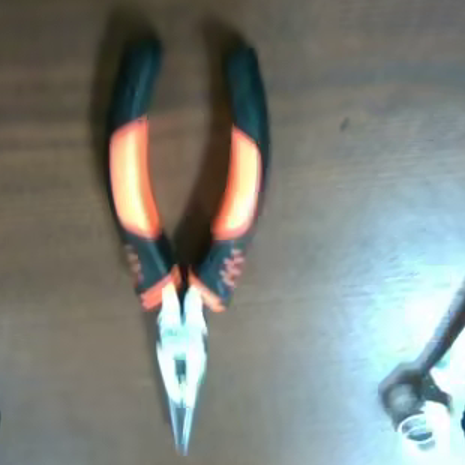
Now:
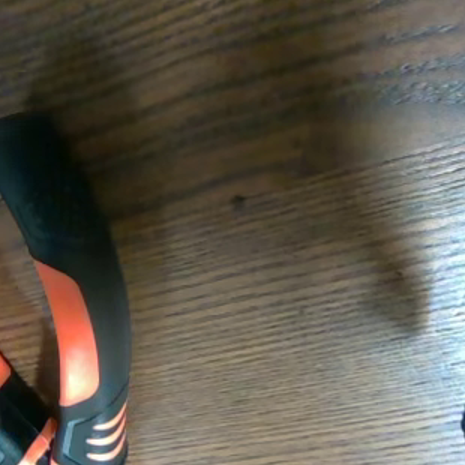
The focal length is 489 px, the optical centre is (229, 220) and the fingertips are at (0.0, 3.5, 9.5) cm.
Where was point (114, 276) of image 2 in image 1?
[267, 161]
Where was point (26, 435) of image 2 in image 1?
[169, 261]
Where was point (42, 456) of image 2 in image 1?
[178, 277]
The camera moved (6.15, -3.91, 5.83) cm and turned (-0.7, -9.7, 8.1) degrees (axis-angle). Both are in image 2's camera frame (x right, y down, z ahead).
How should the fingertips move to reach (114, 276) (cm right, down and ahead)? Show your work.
In image 1: (267, 161)
Lens distortion: small
Corrected for the turn = (267, 161) rotated by (0.7, 9.7, -8.1) degrees = (343, 142)
Shift in x = 343 - 114 = 229 px
Pixels from centre = 343 - 229 = 114 px
Depth = (focal length * move right - pixels from centre * move ahead) / shift = (489 * 6.15 - 114 * 5.83) / 229 = (3007.35 - 664.62) / 229 = 2342.73 / 229 = 10.2 cm
Right of the camera = (x - centre x) * depth / focal length = (114 - 229) * 10.2 / 489 = -2.4 cm
Down from the camera = (y - centre y) * depth / focal length = (276 - 220) * 10.2 / 489 = 1.2 cm
Offset = (right, down, depth) - fingertips = (-2.4, 1.2, 10.2) - (0.0, 3.5, 9.5) = (-2.4, -2.3, 0.7) cm
If I closed now, would that point be between the fingertips? no
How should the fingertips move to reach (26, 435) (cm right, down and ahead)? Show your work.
In image 1: (169, 261)
Lens distortion: small
Corrected for the turn = (169, 261) rotated by (0.7, 9.7, -8.1) degrees = (258, 257)
Shift in x = 258 - 26 = 232 px
Pixels from centre = 258 - 229 = 29 px
Depth = (focal length * move right - pixels from centre * move ahead) / shift = (489 * 6.15 - 29 * 5.83) / 232 = (3007.35 - 169.07) / 232 = 2838.28 / 232 = 12.2 cm
Right of the camera = (x - centre x) * depth / focal length = (26 - 229) * 12.2 / 489 = -5.1 cm
Down from the camera = (y - centre y) * depth / focal length = (435 - 220) * 12.2 / 489 = 5.4 cm
Offset = (right, down, depth) - fingertips = (-5.1, 5.4, 12.2) - (0.0, 3.5, 9.5) = (-5.1, 1.9, 2.7) cm
If I closed now, would that point be between the fingertips? no
